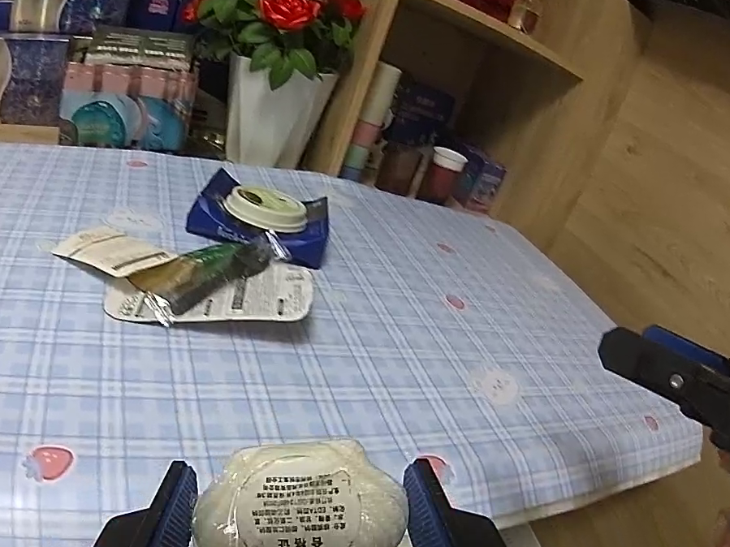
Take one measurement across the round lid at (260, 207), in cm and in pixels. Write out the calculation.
Real size ≈ 8.9 cm
Edge pixels: (225, 198), (307, 219)
Size in the image = sqrt((307 - 225)^2 + (219 - 198)^2) = 85 px
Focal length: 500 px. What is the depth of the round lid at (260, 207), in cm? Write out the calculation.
Depth = focal length * real size / size in the image = 500 * 8.9 / 85 = 52.4 cm
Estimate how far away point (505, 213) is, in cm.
97.1
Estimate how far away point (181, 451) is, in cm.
29.7
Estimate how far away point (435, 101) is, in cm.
101.6
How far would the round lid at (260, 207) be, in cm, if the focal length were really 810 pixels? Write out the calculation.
Depth = focal length * real size / size in the image = 810 * 8.9 / 85 = 84.8 cm
